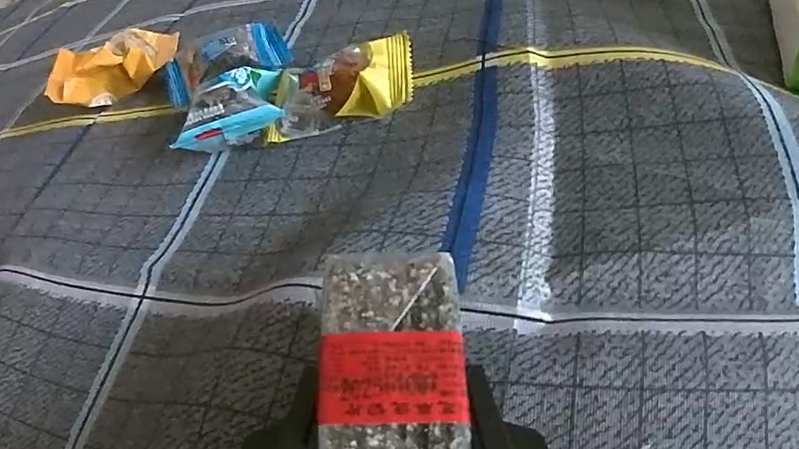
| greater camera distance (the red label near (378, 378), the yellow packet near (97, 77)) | the yellow packet |
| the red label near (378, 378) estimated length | 2.6 centimeters |
